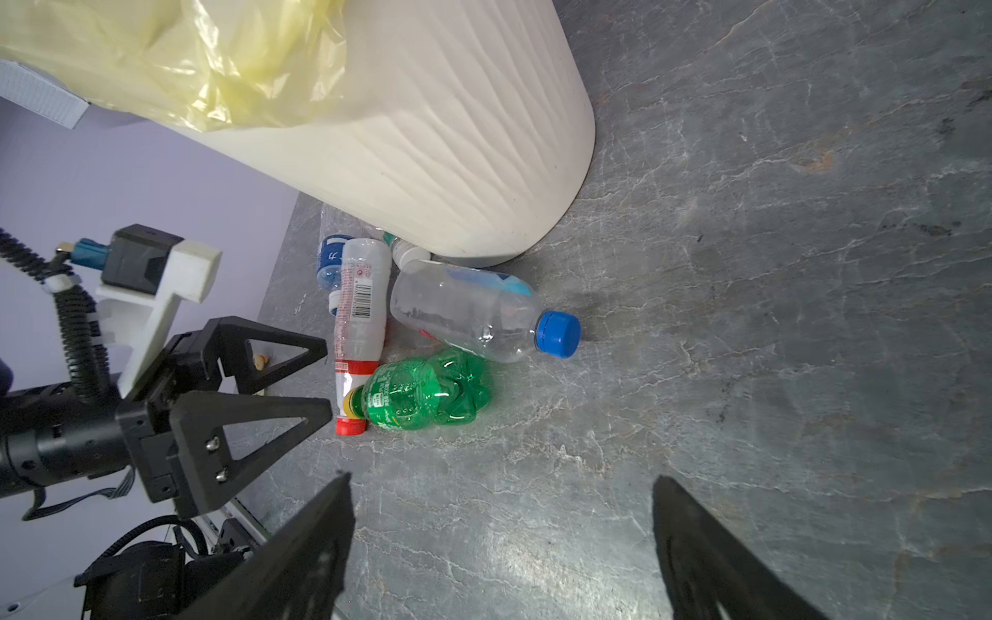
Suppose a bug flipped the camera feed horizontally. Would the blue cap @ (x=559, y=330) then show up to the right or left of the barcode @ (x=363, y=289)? Left
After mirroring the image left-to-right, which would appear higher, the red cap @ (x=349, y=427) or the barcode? The barcode
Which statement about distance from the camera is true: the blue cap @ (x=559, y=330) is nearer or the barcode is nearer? The blue cap is nearer
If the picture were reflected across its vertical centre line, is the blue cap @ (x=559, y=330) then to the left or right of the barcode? Left
